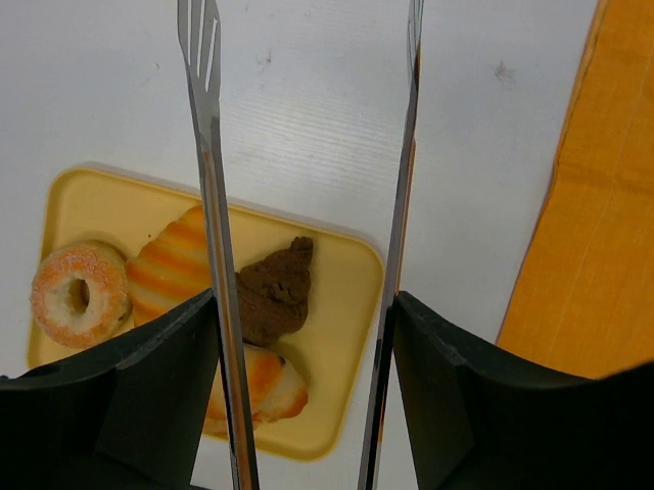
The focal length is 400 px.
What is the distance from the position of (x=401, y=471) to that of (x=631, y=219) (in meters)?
0.304

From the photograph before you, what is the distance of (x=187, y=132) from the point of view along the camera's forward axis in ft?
1.129

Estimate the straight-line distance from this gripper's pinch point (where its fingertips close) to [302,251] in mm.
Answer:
181

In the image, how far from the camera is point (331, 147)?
33.9 centimetres

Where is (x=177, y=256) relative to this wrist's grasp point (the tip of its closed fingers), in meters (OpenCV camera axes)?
(-0.111, -0.013, 0.171)

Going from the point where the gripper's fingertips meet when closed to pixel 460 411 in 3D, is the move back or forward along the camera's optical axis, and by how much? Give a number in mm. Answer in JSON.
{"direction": "back", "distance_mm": 76}

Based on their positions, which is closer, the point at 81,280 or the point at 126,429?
the point at 126,429

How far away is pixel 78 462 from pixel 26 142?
390mm

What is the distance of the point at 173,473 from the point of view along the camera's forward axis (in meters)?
0.100

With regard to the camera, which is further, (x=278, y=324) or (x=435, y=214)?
(x=435, y=214)

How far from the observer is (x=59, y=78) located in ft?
1.127

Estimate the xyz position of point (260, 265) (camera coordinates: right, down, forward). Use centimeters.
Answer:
(-5.1, 1.2, 32.7)

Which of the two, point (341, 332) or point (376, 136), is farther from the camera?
point (341, 332)

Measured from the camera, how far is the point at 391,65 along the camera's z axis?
0.326 meters

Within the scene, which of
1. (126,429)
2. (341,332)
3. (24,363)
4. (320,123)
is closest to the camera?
(126,429)

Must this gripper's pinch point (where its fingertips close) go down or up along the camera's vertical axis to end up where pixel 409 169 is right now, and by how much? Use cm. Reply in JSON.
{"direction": "up", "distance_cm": 8.6}

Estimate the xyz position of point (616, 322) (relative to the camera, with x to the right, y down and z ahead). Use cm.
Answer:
(25.6, 6.2, 34.4)

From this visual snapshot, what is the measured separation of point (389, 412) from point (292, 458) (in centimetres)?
10.6

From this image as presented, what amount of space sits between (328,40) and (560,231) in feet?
0.824

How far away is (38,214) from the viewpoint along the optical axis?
1.197 ft

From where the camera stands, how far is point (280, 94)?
0.334 m

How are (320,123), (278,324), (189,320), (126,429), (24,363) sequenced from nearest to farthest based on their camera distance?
(126,429), (189,320), (278,324), (320,123), (24,363)

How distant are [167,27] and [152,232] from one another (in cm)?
17.5

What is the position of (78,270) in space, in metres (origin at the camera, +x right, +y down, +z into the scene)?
(-0.205, 0.016, 0.332)

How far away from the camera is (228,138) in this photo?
1.125ft

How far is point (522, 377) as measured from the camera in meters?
0.067

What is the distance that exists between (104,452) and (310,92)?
313 mm
